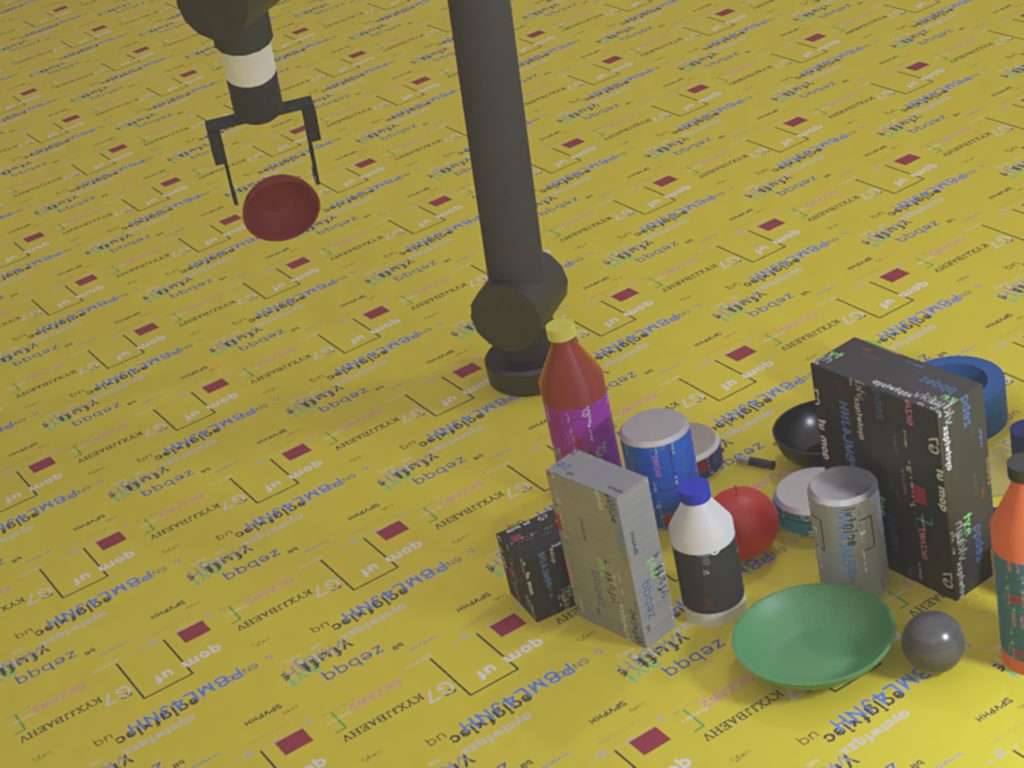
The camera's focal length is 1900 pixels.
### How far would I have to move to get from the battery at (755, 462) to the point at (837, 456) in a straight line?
about 0.7 feet

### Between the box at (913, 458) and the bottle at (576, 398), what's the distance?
about 1.3 feet

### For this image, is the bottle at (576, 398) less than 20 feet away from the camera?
yes

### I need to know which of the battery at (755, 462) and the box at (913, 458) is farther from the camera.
the battery

